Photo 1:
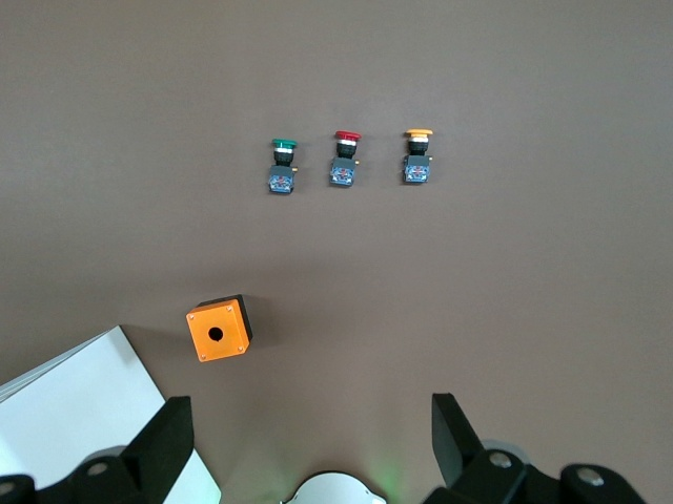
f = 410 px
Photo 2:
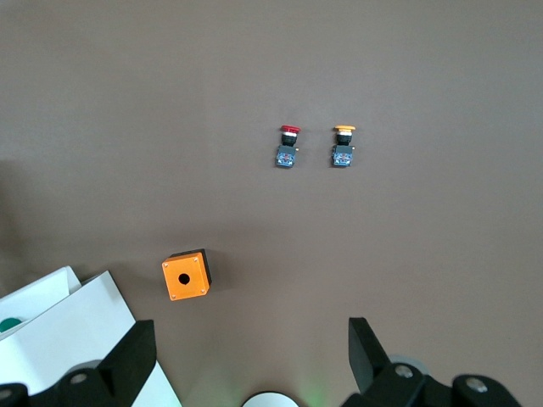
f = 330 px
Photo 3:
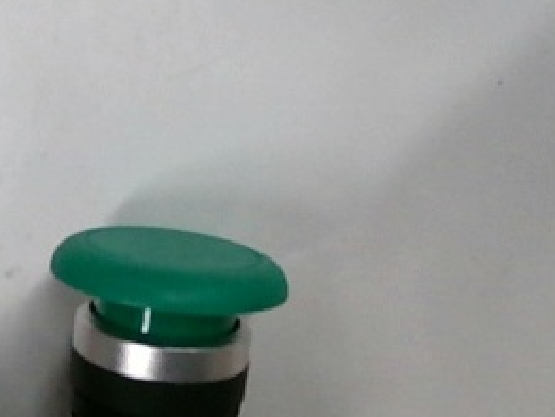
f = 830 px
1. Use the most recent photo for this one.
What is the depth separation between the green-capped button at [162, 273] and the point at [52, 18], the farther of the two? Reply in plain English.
Compared with the green-capped button at [162, 273], the point at [52, 18] is farther from the lens by 2.2 centimetres.
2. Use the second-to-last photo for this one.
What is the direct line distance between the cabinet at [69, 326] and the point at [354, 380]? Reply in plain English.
The actual distance between the cabinet at [69, 326] and the point at [354, 380] is close to 57.8 centimetres.
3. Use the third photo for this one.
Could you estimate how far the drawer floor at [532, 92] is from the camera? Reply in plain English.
The camera sees the drawer floor at [532, 92] at a depth of 16.3 centimetres.
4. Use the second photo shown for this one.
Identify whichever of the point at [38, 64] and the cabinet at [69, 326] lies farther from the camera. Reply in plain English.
Between the point at [38, 64] and the cabinet at [69, 326], the greater distance from the camera belongs to the point at [38, 64].
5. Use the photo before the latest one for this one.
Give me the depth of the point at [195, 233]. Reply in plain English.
From where the picture was taken, the point at [195, 233] is about 68.1 centimetres away.
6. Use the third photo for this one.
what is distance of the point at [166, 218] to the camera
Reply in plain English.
The point at [166, 218] lies at roughly 15.6 centimetres from the camera.
